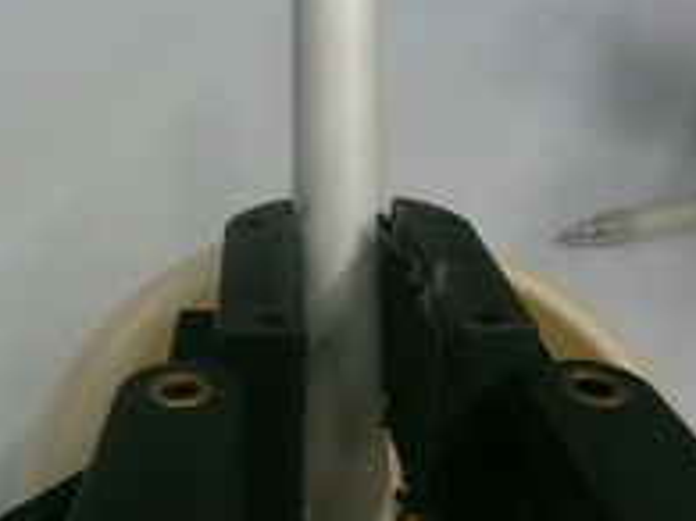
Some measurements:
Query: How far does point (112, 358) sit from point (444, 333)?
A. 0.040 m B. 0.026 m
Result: A
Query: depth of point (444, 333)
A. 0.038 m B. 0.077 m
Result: B
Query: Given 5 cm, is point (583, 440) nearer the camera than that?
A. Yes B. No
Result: B
